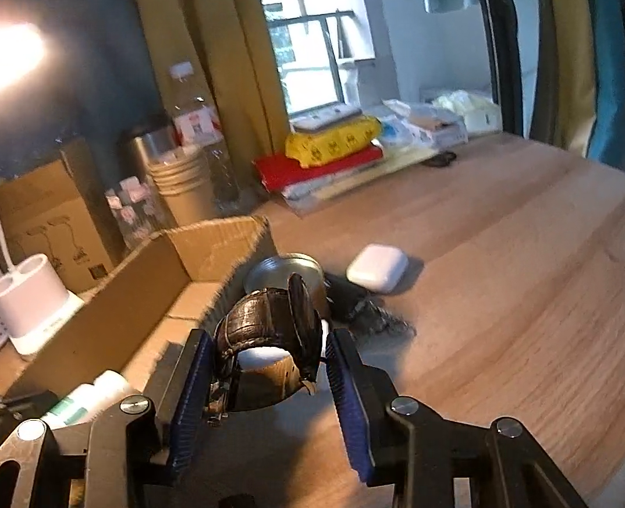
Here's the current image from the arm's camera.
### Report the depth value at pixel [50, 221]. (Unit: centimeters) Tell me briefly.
Roughly 34.5 cm from the viewpoint.

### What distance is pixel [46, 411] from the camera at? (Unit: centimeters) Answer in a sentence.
Its depth is about 18.4 cm.

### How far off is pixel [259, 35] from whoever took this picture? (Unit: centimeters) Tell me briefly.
Estimated at 45.7 cm.

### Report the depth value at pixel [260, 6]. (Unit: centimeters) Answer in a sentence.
It's 42.8 cm away.

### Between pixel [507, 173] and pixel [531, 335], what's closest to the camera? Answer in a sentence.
That would be pixel [531, 335].

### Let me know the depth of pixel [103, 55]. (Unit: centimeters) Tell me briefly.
About 37.6 cm from the camera.

